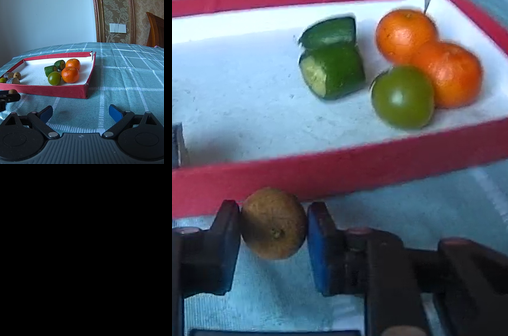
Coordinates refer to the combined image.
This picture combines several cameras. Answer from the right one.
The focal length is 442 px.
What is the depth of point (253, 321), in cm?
14.9
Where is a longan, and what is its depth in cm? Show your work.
Location: (273, 223)
Endpoints: (274, 189), (274, 260)
Apparent span = 260 - 189 = 71 px
True span ≈ 2.5 cm
Distance = focal length * true span / apparent span = 442 * 2.5 / 71 = 15.6 cm
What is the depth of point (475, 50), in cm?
29.9
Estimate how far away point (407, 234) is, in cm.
18.0
